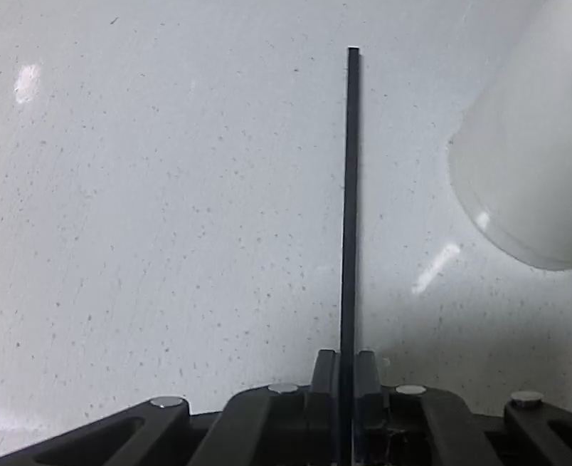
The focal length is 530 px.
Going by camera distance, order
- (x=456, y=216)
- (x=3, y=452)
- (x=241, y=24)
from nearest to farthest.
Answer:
(x=3, y=452) → (x=456, y=216) → (x=241, y=24)

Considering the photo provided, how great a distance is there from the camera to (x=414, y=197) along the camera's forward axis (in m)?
0.226

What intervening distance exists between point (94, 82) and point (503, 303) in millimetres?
204

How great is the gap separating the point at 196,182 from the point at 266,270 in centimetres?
4.6

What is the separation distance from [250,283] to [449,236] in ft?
0.282

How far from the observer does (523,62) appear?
17.6cm

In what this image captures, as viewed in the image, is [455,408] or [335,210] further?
[335,210]

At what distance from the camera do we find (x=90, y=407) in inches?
6.63

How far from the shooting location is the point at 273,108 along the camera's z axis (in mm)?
236

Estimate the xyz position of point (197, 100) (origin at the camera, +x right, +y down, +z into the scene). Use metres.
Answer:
(-0.040, -0.058, 0.232)

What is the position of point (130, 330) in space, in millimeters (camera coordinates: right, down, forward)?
(-55, 34, 183)

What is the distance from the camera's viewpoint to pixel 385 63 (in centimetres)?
26.0

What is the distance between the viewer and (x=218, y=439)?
0.275ft

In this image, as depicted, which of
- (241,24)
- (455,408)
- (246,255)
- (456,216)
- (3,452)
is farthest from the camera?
(241,24)

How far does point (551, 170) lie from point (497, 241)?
0.050 meters

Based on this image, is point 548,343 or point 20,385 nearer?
point 20,385

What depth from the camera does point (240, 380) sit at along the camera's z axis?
7.12 inches

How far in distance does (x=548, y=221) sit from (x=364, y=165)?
0.081 metres

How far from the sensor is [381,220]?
0.218 meters

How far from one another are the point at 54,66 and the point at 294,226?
0.453ft

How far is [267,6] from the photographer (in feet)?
0.872

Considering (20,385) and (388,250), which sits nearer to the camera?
(20,385)

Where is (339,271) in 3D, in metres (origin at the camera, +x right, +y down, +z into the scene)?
(0.020, 0.015, 0.205)
